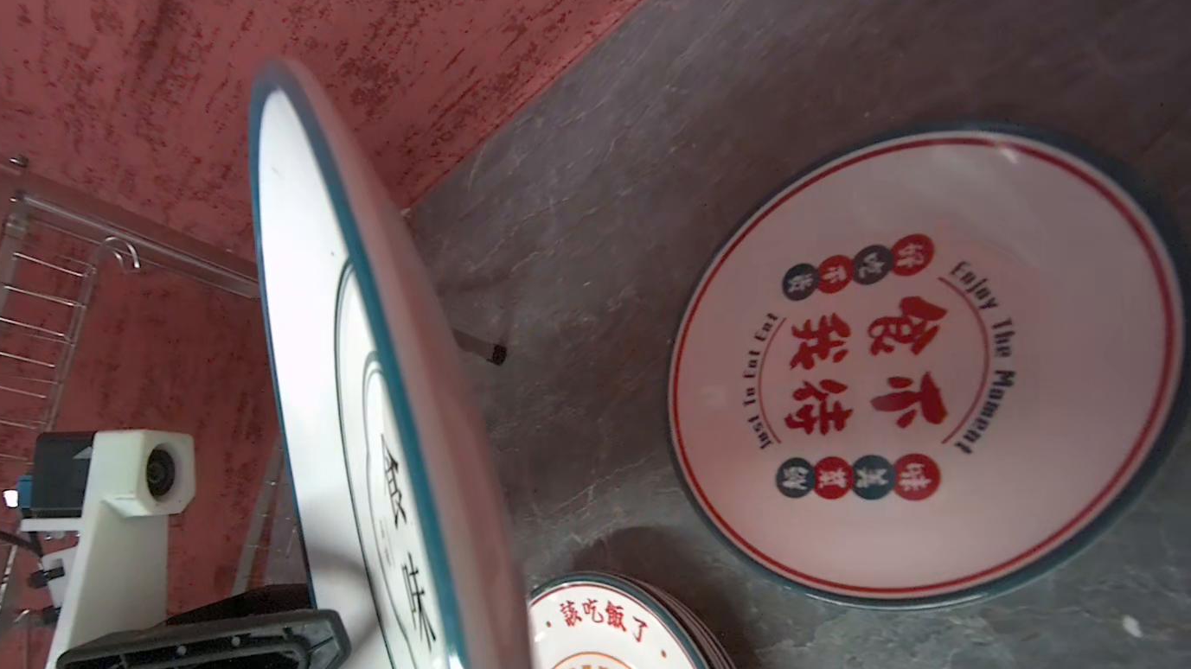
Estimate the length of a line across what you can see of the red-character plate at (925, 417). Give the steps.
Real size ≈ 18.6 cm
Opposite edges: (918, 132), (947, 602)
Size in pixels = √((947 − 918)² + (602 − 132)²) = 471 px
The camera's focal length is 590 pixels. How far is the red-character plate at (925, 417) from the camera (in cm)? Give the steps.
Distance from the camera = focal length × real size / size in pixels = 590 × 18.6 / 471 = 23.3 cm
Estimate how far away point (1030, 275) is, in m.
0.22
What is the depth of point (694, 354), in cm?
32.1
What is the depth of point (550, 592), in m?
0.34
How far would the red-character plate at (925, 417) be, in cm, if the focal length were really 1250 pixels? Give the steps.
Distance from the camera = focal length × real size / size in pixels = 1250 × 18.6 / 471 = 49.4 cm
